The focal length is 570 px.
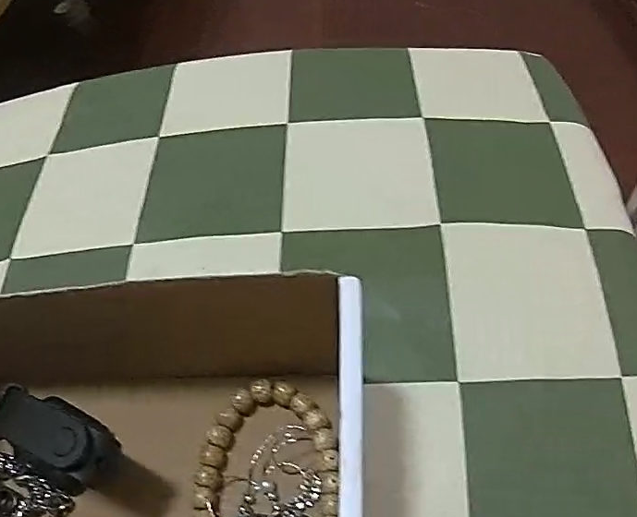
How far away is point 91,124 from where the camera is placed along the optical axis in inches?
13.60

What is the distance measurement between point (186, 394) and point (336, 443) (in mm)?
68

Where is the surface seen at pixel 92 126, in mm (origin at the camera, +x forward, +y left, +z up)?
(343, 143, 91)

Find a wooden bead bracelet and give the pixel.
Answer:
(222, 444)

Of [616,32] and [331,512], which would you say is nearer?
[331,512]

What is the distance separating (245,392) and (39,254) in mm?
152

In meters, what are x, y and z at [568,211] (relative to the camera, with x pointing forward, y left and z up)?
(0.275, -0.128, 0.029)

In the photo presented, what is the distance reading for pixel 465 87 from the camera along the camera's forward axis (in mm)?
335

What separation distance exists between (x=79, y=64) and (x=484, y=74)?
3.737ft

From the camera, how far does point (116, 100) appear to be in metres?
0.357

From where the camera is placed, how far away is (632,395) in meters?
0.217

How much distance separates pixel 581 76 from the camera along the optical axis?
1.062 meters

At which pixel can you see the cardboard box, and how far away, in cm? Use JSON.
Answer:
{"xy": [349, 481], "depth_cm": 13.7}

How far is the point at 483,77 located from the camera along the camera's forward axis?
341 mm

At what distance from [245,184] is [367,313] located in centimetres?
10.1

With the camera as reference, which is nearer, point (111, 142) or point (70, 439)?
point (70, 439)

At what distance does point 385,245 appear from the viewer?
0.269m

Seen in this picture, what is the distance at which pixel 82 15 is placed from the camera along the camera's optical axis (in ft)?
4.346

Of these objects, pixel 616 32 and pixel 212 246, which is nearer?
pixel 212 246
